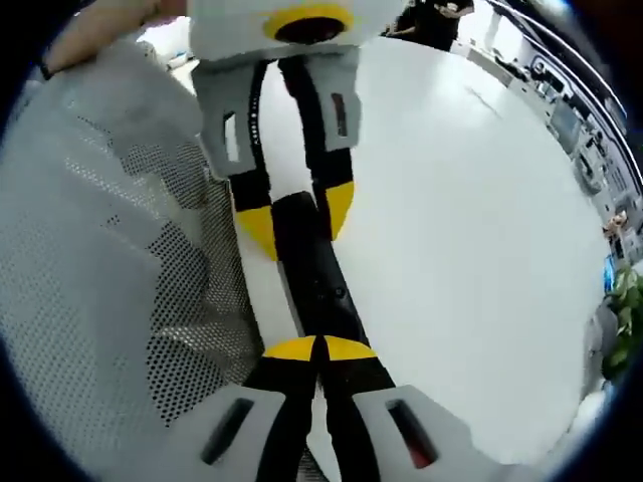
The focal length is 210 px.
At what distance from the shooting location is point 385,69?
1.044 ft

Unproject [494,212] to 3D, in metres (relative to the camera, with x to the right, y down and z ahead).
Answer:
(0.202, -0.034, 0.182)

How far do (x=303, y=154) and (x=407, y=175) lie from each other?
0.108m

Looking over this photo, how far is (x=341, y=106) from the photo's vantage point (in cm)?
9.8

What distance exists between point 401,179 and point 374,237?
0.241ft

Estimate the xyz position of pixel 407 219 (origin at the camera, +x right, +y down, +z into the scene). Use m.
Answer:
(0.077, -0.020, 0.175)

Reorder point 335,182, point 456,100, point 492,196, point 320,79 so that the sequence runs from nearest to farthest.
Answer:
1. point 320,79
2. point 335,182
3. point 492,196
4. point 456,100

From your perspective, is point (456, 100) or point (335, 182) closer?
point (335, 182)

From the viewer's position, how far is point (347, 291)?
0.427 ft

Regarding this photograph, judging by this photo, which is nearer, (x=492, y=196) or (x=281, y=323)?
(x=281, y=323)

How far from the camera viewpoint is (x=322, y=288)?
12.9 cm

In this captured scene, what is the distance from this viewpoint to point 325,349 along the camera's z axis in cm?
9.4

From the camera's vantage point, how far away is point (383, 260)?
0.526ft

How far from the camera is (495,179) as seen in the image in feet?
0.669

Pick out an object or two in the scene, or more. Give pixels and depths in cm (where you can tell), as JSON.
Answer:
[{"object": "remote control", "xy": [319, 276], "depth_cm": 13.1}, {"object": "mesh garment", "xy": [90, 251]}]

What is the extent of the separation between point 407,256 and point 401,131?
166 millimetres

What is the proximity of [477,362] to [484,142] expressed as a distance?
31.7 centimetres

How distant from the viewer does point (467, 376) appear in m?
0.118
